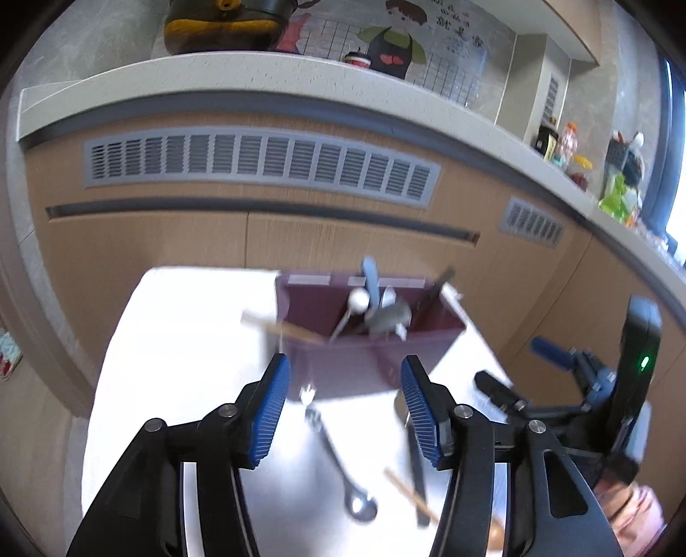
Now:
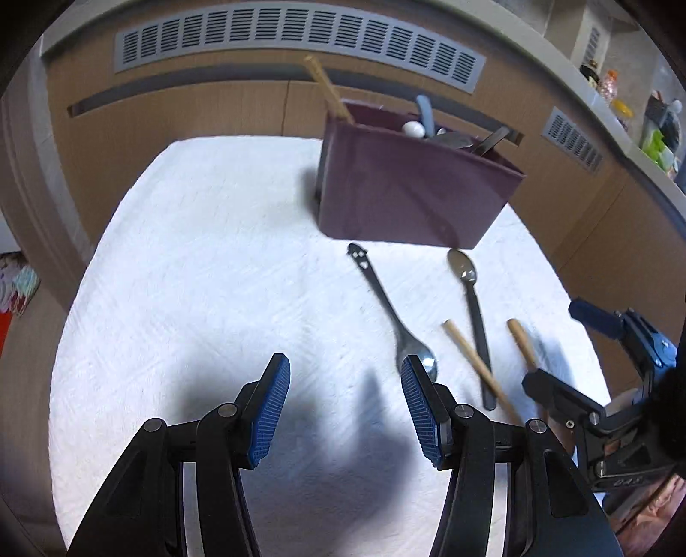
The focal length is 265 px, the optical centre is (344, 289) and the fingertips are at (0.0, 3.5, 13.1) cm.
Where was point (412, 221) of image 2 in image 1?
[363, 372]
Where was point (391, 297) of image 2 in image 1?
[340, 456]
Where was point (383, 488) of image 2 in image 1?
out of view
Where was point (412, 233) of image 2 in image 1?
[363, 384]
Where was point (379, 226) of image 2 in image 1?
[333, 383]
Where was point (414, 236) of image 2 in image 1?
[364, 387]
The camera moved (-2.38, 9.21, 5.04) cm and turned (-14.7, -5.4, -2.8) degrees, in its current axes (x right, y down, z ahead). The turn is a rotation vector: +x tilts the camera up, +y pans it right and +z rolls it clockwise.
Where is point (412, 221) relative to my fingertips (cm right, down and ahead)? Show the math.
Match in image 1: (363, 372)
Lens distortion: too large to triangulate
Depth ≈ 22.3 cm
Right of the camera ≈ 6.0 cm
Down from the camera ≈ -6.1 cm
From the fingertips = (right, down, depth) − fingertips = (6.0, -6.1, 22.3) − (0.0, 3.5, 13.1) = (6.0, -9.6, 9.2) cm
Would closing now pinch that exact spot? no
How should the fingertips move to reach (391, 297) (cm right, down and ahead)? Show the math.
Match in image 1: (340, 456)
Lens distortion: too large to triangulate
Depth ≈ 20.1 cm
Right of the camera = (x − centre x) × depth / focal length = (391 − 344) × 20.1 / 265 = 3.6 cm
Down from the camera = (y − centre y) × depth / focal length = (297 − 289) × 20.1 / 265 = 0.6 cm
From the fingertips = (right, down, depth) − fingertips = (3.6, 0.6, 20.1) − (0.0, 3.5, 13.1) = (3.6, -2.9, 7.0) cm
Would closing now pinch that exact spot? no
